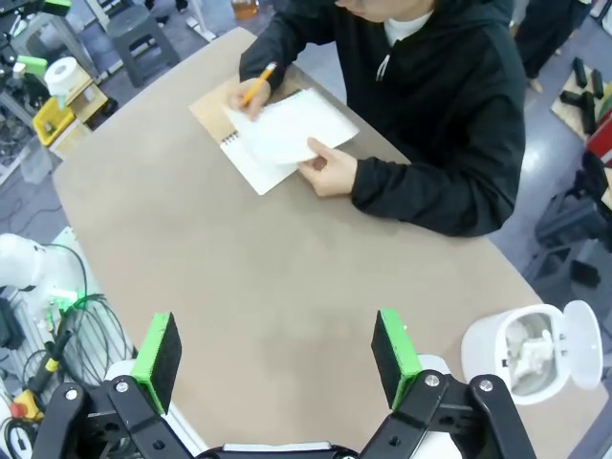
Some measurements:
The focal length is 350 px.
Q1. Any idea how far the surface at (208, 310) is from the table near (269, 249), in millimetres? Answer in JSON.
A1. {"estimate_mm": 145}

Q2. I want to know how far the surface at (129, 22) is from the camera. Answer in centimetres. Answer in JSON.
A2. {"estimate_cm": 154.0}

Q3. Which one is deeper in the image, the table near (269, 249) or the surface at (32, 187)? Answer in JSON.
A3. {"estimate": "surface at (32, 187)"}

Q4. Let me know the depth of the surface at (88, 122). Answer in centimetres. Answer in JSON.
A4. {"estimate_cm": 173.1}

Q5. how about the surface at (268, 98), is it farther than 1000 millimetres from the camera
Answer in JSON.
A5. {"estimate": false}

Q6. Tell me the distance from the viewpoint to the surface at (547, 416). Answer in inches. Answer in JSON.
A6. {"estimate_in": 17.8}

